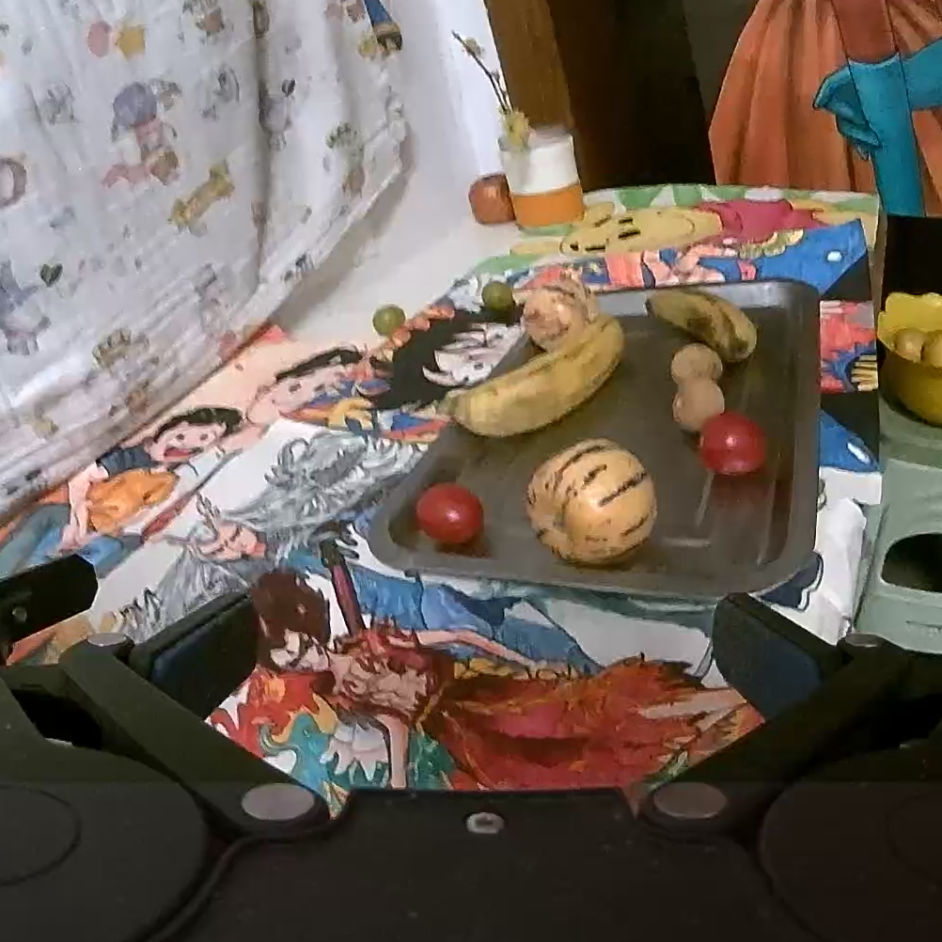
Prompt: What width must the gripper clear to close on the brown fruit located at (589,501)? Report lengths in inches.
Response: 2.1 inches

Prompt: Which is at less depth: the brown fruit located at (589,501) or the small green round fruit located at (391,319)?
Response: The brown fruit

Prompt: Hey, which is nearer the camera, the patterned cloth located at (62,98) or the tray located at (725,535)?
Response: The tray

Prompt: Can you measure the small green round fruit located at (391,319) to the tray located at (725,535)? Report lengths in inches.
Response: 15.2 inches

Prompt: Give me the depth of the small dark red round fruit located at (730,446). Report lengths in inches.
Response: 12.4 inches

